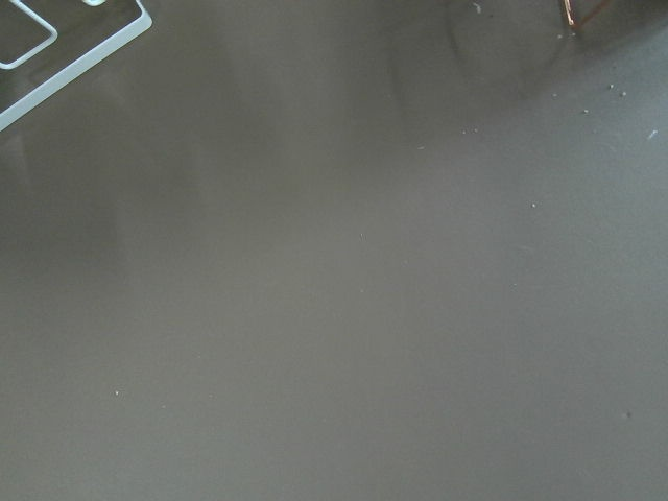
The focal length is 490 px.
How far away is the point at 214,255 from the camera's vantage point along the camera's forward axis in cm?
33.5

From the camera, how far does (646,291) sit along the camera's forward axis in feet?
1.10

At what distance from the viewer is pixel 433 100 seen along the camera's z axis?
33.6 centimetres

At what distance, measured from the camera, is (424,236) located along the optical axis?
1.102 feet

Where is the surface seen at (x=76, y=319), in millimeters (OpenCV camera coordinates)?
(-178, 46, 335)

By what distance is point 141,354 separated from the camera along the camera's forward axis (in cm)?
33.5

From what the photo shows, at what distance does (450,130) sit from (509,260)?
0.10m

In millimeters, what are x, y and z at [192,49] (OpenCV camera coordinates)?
(-98, -140, 334)

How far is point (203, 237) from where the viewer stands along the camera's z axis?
1.099 ft

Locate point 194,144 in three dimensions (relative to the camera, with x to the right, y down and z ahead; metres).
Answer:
(-0.096, -0.075, 0.334)

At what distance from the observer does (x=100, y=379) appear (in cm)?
33.5

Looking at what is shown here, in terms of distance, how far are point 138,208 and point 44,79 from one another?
0.356ft

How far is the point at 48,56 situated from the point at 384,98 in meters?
0.23

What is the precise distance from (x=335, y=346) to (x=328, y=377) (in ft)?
0.07

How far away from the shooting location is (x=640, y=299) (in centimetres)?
33.5

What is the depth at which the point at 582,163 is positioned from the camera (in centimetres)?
33.6

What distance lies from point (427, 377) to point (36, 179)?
303mm

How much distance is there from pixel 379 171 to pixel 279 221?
0.08 metres
